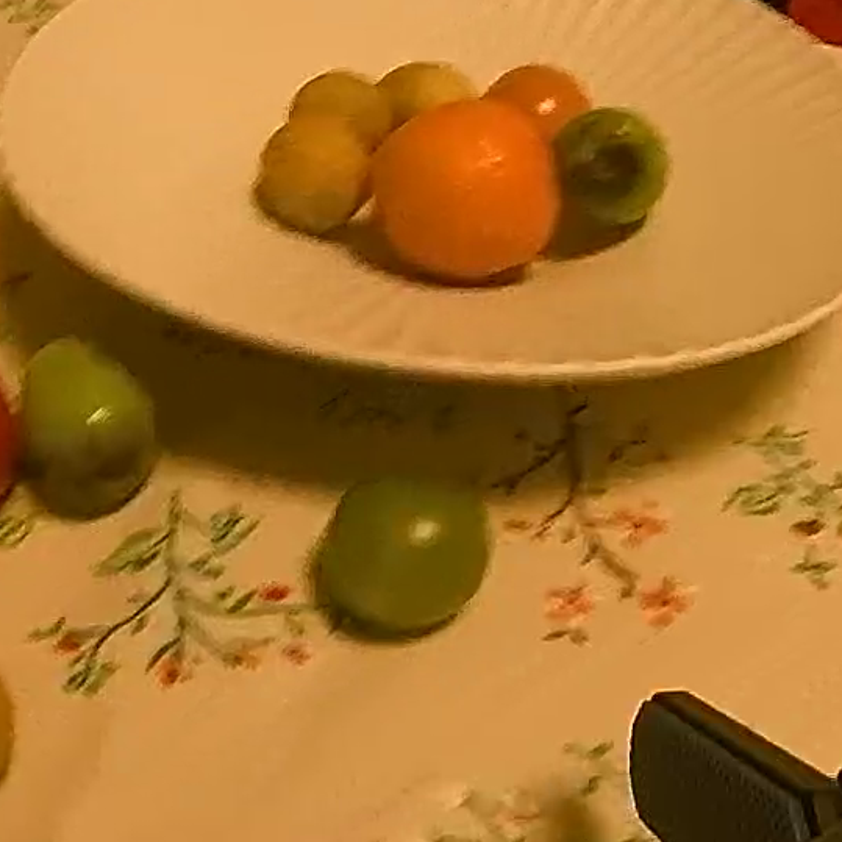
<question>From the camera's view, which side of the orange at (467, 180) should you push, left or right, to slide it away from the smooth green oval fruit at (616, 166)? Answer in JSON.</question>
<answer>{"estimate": "right"}</answer>
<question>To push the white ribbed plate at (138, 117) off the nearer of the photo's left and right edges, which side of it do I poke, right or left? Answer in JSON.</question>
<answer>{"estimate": "right"}</answer>
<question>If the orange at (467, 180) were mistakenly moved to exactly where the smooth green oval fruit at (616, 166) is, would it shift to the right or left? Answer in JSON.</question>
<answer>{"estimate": "right"}</answer>
